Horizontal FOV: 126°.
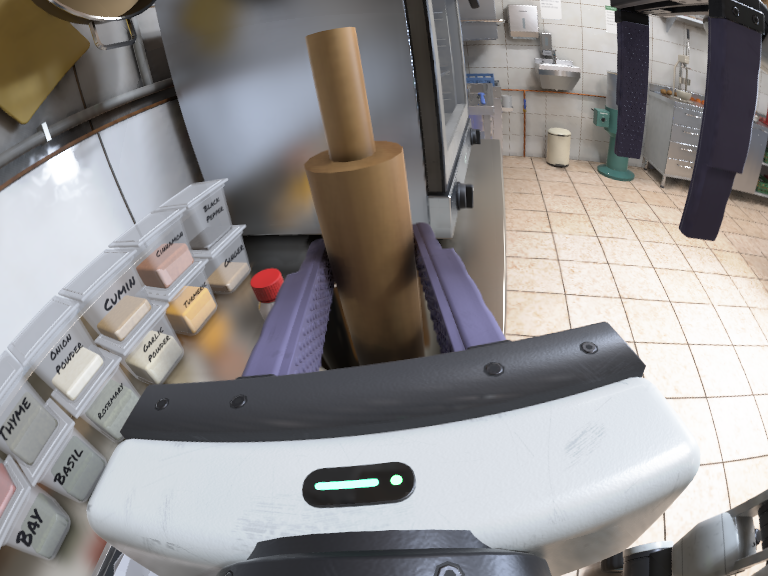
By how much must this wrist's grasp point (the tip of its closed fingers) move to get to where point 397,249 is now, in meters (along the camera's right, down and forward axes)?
(0.014, 0.004, -0.037)

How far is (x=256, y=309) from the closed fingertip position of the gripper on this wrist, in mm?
378

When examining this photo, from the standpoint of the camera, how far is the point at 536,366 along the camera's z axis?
0.070 meters

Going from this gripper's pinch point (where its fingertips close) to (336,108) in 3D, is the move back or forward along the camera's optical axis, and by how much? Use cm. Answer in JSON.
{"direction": "back", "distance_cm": 7.3}

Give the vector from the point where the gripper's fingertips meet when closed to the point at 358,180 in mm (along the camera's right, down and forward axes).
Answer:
(-4, -22, -65)

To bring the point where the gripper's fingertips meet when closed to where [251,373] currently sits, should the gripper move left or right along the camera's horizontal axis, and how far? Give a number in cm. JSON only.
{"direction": "left", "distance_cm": 3.4}

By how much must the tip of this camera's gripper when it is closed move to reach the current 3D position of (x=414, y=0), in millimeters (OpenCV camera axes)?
(47, -357, 145)

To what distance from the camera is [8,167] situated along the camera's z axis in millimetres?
292

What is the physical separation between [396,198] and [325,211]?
0.108ft

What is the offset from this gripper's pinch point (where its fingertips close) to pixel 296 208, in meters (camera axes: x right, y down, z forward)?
(-0.155, -0.124, 0.416)

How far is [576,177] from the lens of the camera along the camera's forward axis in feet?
9.505

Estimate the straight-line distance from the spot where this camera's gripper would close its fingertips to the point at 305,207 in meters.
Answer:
0.449

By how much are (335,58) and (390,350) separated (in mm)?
159

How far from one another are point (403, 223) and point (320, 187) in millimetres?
44

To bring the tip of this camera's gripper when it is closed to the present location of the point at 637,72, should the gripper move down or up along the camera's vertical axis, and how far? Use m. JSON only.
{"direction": "up", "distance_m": 0.151}

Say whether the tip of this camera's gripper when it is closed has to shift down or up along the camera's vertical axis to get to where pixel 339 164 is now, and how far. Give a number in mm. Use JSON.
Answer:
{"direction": "up", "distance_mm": 32}

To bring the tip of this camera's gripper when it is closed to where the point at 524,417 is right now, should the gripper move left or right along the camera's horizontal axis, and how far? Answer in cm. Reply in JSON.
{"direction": "right", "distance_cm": 3.3}

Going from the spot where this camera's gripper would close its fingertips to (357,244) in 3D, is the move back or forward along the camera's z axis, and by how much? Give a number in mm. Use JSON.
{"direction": "back", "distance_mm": 45}

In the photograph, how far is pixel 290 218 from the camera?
0.642 metres

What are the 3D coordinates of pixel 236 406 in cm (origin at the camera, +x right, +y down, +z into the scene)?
(-3.4, 2.7, 7.2)
